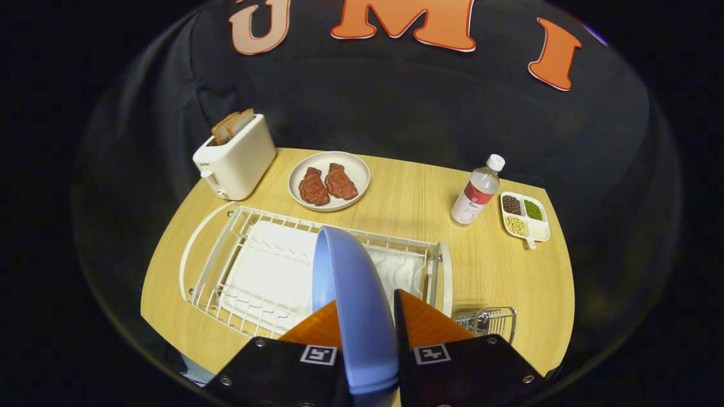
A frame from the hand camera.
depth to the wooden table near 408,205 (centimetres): 45
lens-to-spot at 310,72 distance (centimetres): 45
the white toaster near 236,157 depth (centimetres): 40
